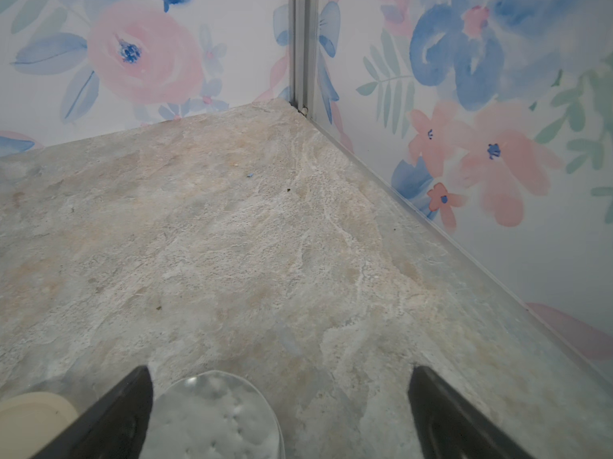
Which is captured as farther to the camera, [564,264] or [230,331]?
[564,264]

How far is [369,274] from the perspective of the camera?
22.7 centimetres

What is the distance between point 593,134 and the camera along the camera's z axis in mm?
177

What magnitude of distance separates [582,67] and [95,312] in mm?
356

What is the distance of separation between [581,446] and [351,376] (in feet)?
0.411

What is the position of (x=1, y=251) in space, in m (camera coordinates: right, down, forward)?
(-0.280, 0.019, 0.226)

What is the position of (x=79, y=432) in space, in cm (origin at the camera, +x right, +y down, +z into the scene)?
(-5.6, 4.7, 6.2)

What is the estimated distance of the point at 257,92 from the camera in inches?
18.18

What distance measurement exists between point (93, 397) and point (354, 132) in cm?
38.7

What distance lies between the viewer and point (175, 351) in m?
0.176

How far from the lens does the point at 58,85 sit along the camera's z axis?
33.9 cm

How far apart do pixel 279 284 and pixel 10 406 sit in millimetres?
167

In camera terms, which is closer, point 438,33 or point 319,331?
point 319,331

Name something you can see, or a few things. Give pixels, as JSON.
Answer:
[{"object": "clear round lid", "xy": [219, 420]}]

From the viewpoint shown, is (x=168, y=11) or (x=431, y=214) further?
(x=168, y=11)

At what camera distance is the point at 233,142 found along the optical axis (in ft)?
1.202

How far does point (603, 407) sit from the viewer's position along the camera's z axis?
0.174 metres

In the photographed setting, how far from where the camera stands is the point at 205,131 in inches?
15.36
